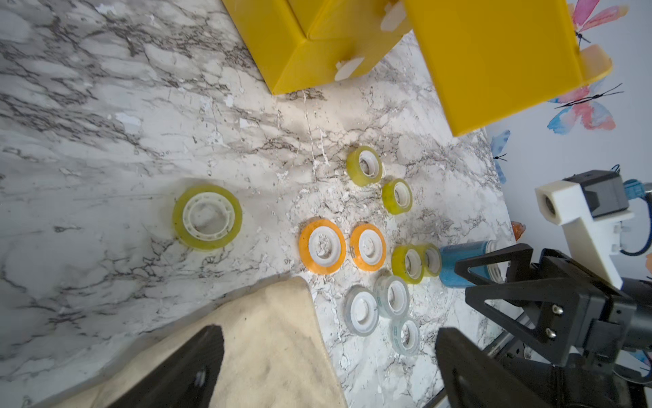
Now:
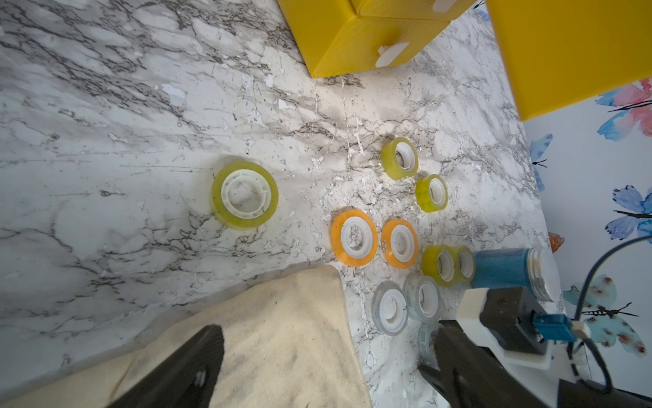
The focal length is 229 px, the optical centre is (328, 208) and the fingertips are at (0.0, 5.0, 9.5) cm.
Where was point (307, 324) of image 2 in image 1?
[278, 335]
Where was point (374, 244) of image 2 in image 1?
[342, 251]
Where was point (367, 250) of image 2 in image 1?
[336, 257]
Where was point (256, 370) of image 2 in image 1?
[229, 386]
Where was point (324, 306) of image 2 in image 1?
[295, 316]
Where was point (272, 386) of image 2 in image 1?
[246, 400]
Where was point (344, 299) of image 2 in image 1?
[315, 307]
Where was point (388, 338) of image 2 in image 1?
[361, 338]
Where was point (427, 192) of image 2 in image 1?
[392, 196]
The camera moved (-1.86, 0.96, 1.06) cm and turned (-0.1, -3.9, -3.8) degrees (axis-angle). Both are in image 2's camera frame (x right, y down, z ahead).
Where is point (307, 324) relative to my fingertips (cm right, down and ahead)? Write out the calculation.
Same point in image 1: (278, 335)
Lens distortion: small
Corrected for the turn = (278, 335) rotated by (0.1, 3.9, 3.8) degrees = (286, 330)
Shift in x = 286 - 307 = -21 px
Pixels from centre = 286 - 328 = -42 px
Depth = (focal length * move right - pixels from centre * move ahead) / shift = (229 * (-1.86) - (-42) * 1.06) / (-21) = (-425.94 - (-44.52)) / (-21) = -381.42 / (-21) = 18.2 cm
Right of the camera ~ -1.7 cm
Down from the camera ~ 8.6 cm
Offset = (right, down, depth) - fingertips = (-1.7, 8.6, 18.2) - (0.0, 5.0, 9.5) = (-1.7, 3.6, 8.7) cm
Between the fingers? no
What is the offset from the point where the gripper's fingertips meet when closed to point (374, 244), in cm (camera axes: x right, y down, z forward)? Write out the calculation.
Same point in image 1: (342, 251)
Lens distortion: small
Corrected for the turn = (342, 251) rotated by (0.1, 3.9, 3.8) degrees = (355, 252)
Shift in x = 355 - 374 = -19 px
Pixels from centre = 355 - 328 = 27 px
Depth = (focal length * move right - pixels from centre * move ahead) / shift = (229 * (-1.86) - 27 * 1.06) / (-19) = (-425.94 - 28.62) / (-19) = -454.56 / (-19) = 23.9 cm
Right of the camera ~ 4.8 cm
Down from the camera ~ 3.5 cm
Offset = (right, down, depth) - fingertips = (4.8, 3.5, 23.9) - (0.0, 5.0, 9.5) = (4.8, -1.5, 14.4) cm
Between the fingers? no
